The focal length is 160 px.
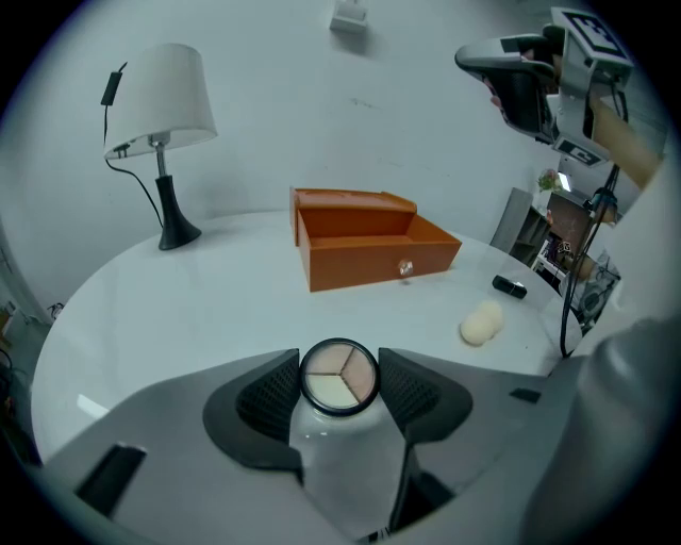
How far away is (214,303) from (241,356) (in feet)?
0.253

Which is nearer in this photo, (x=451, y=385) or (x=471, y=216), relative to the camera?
(x=451, y=385)

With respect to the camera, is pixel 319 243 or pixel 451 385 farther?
pixel 319 243

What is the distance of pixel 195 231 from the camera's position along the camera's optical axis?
0.872 feet

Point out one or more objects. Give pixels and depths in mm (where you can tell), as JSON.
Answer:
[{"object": "small black tube", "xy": [509, 286]}, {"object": "orange box", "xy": [366, 246], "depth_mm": 163}, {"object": "round compact", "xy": [338, 376], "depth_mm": 82}, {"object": "white-shaded lamp", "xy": [160, 108]}]

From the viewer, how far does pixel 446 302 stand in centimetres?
18.7

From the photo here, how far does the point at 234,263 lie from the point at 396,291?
0.759ft

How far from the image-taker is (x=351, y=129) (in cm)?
33.7

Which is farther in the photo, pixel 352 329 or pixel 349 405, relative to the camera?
pixel 352 329

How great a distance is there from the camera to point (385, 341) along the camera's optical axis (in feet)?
0.457

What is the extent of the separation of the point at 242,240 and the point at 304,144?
29.0 centimetres

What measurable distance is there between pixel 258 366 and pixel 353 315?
112mm

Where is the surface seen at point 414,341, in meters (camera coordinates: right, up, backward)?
(0.072, -0.066, -0.141)

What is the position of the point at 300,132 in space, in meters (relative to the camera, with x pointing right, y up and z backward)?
(-0.097, 0.351, -0.317)

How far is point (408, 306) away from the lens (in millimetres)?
178

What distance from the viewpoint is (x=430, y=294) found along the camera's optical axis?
0.649 ft

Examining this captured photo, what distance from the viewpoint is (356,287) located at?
19.5cm

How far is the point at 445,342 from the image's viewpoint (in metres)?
0.139
